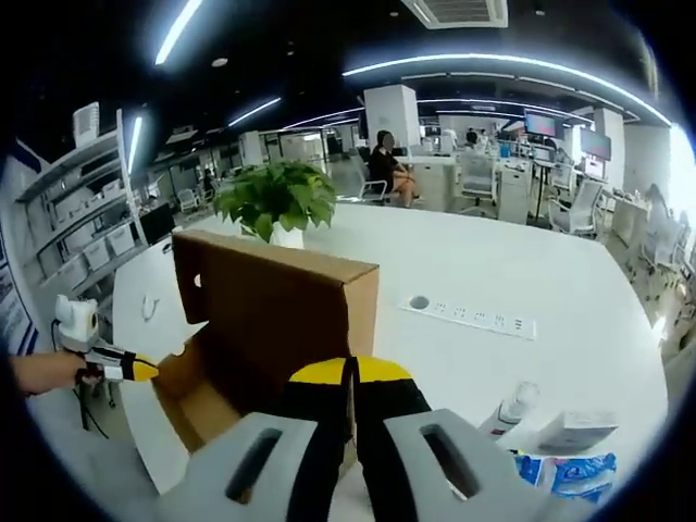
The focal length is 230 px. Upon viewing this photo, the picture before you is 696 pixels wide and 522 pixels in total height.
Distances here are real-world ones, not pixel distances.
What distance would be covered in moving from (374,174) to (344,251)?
7.503 ft

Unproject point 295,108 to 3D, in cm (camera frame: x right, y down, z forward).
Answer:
(-145.3, -405.4, 516.7)

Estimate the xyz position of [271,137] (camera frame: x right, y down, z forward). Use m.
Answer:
(-2.118, -3.277, 5.418)

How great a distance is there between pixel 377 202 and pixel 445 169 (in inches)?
40.77

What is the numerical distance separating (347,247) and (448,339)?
44.9 centimetres

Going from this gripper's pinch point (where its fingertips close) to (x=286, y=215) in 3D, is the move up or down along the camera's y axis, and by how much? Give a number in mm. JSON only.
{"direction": "up", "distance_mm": 165}

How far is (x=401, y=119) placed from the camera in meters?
4.582

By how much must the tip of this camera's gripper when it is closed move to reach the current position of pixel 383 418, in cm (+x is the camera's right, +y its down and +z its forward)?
(0.0, -0.3, -6.7)

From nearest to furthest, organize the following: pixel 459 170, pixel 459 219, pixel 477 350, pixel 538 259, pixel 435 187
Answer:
pixel 477 350, pixel 538 259, pixel 459 219, pixel 459 170, pixel 435 187

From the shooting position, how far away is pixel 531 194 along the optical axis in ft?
7.708

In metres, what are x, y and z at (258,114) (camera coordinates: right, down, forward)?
(-2.528, -3.986, 5.153)

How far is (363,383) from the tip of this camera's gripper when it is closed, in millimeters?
45

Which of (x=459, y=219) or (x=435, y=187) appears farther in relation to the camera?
(x=435, y=187)

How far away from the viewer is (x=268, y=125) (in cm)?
534.3

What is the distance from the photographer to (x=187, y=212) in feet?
15.707

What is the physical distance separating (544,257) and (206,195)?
6.900m

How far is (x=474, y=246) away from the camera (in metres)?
0.624

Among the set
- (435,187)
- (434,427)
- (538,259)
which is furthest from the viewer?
(435,187)

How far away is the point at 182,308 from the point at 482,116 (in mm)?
6672

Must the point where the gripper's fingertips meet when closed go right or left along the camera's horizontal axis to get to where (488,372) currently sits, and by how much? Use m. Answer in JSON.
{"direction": "right", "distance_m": 0.205}

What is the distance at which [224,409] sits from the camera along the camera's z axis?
26.1cm

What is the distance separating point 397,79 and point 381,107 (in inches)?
33.04

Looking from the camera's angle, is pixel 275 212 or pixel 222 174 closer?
pixel 275 212

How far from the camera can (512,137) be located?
4154 mm

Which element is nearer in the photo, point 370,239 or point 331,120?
point 370,239

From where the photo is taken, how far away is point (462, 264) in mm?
548

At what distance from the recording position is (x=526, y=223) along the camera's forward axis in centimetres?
228.8
